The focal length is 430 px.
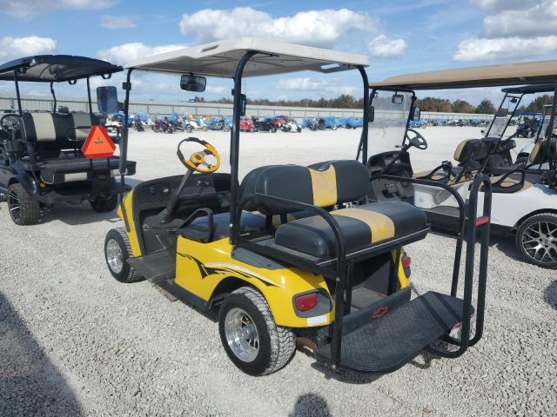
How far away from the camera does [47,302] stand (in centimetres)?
367

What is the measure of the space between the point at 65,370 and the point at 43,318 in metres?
0.85

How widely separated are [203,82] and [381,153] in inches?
122

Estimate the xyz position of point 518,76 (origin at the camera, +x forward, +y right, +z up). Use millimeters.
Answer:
(4707, 2622, 1451)

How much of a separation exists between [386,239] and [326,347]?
27.7 inches

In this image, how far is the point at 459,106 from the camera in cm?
4731

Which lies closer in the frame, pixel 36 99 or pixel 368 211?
pixel 368 211

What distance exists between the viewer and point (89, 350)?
296 cm

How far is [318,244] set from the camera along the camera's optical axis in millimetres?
2297

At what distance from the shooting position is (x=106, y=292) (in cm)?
388

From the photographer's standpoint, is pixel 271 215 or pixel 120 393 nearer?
pixel 120 393

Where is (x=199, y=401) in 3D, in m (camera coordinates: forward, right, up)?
(2.47, -0.45, -1.11)

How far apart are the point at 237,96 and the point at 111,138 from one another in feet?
14.2

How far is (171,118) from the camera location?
1223 inches

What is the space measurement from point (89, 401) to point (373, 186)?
457cm

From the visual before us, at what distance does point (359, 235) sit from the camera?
7.69 ft

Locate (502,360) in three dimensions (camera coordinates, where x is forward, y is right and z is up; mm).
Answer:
(2893, 1506, -1020)

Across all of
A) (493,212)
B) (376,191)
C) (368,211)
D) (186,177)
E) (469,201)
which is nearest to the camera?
(469,201)

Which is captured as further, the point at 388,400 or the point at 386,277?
the point at 386,277

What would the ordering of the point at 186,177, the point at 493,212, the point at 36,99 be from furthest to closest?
1. the point at 36,99
2. the point at 493,212
3. the point at 186,177

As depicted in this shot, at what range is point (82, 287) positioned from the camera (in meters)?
3.97

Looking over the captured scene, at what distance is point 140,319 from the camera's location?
134 inches

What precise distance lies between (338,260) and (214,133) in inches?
1038
